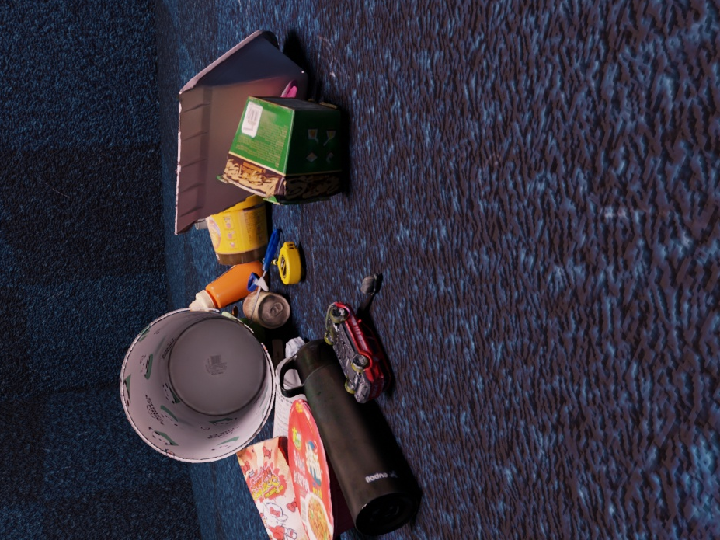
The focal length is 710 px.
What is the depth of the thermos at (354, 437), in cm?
80.7
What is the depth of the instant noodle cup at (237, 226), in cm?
123.0
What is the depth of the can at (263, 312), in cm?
119.2
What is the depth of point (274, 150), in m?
0.778
